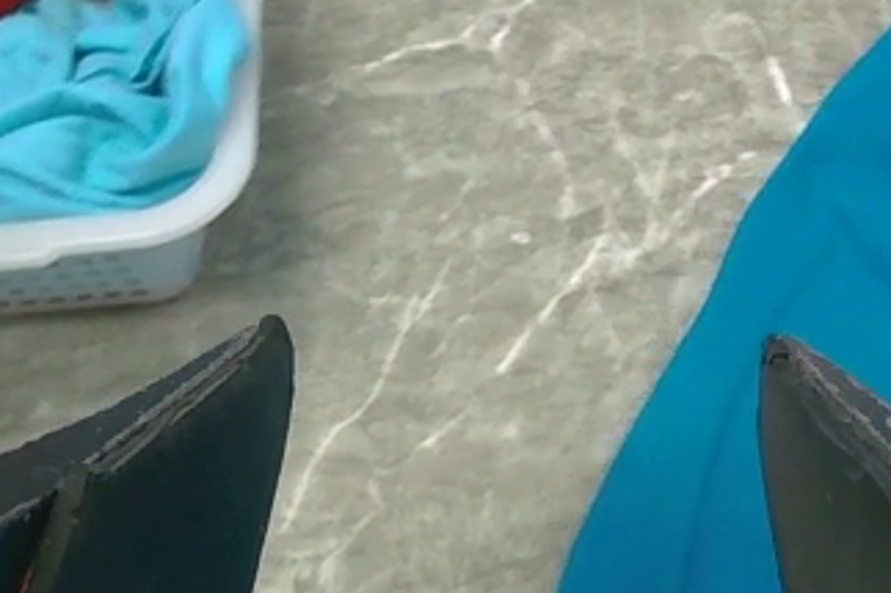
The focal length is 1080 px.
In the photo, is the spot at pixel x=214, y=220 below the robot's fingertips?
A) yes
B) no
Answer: B
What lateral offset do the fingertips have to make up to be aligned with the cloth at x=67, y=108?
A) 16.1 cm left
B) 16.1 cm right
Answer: A
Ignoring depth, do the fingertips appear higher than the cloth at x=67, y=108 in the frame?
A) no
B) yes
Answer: A
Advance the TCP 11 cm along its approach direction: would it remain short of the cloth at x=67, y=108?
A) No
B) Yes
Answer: B
